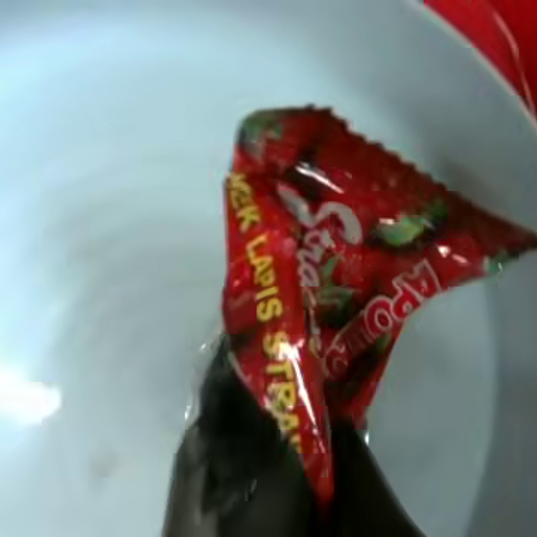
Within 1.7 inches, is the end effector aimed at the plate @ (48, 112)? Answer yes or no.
no

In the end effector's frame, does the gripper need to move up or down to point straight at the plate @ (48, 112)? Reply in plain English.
In the gripper's frame, the vertical direction toward the plate @ (48, 112) is up.

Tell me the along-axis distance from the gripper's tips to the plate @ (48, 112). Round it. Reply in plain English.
To be level with the plate @ (48, 112), the gripper must still advance 3 centimeters.

